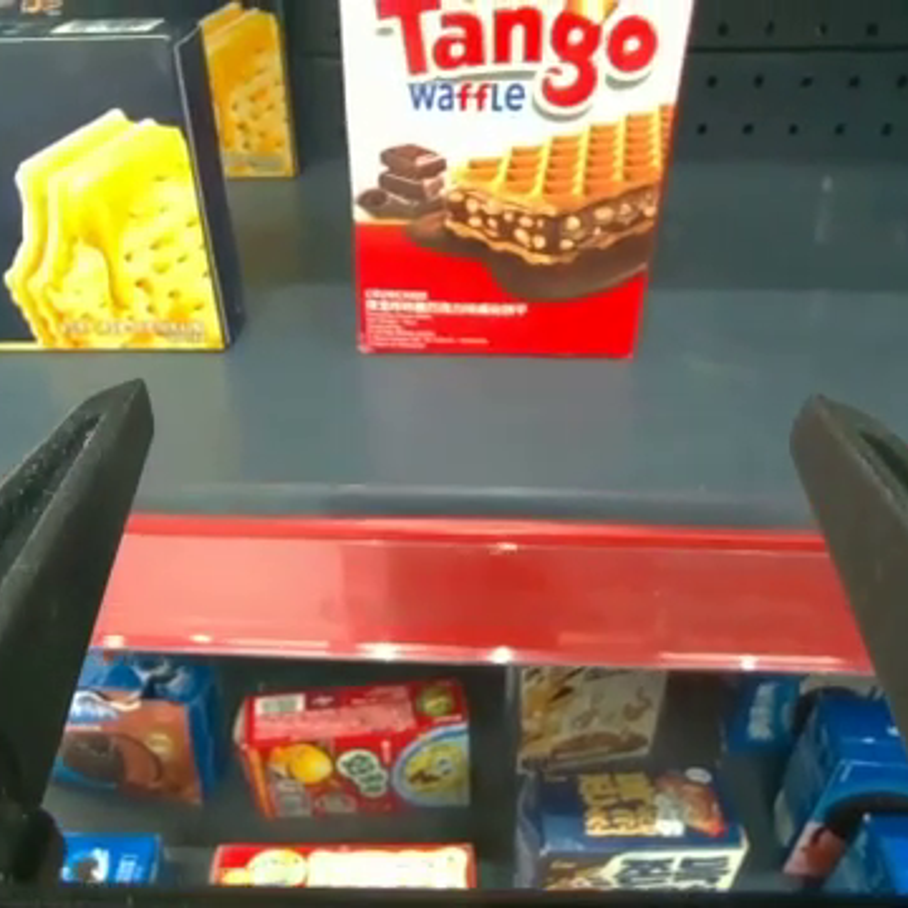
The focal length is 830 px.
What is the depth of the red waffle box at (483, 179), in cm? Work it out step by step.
Actual span ≈ 9.6 cm
Edge pixels: (351, 179), (667, 179)
Span in pixels = 667 − 351 = 316 px
Distance from the camera = focal length × actual span / span in pixels = 830 × 9.6 / 316 = 25.2 cm
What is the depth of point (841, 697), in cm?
52.3
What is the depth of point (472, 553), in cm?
23.0
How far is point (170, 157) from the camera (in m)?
0.25
